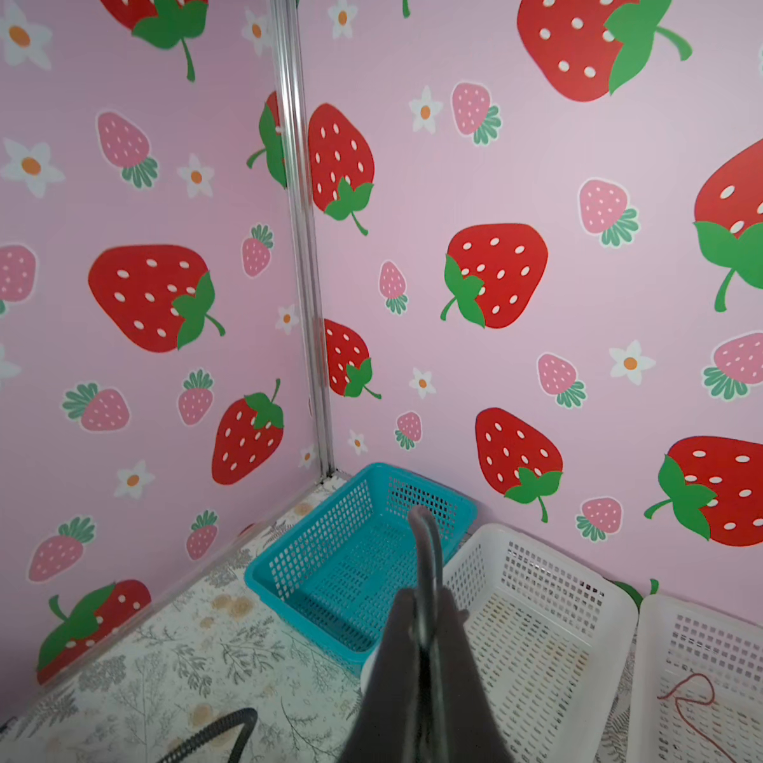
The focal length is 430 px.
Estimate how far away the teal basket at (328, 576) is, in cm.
77.7
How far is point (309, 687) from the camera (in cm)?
62.4
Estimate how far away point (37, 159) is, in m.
0.535
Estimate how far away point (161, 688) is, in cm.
62.3
